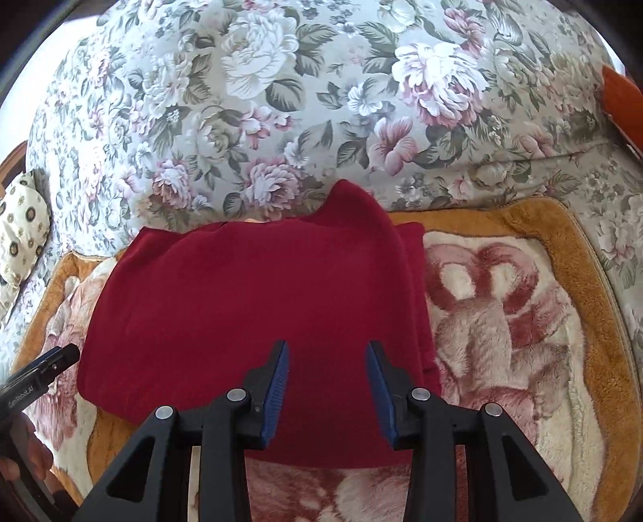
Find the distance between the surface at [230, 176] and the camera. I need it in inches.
11 inches
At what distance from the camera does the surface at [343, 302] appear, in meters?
0.18 meters
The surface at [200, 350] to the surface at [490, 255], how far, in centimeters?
28 centimeters
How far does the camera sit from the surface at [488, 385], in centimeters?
14 centimeters
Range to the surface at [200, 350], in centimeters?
18 centimeters
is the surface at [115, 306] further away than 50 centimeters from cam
Nope
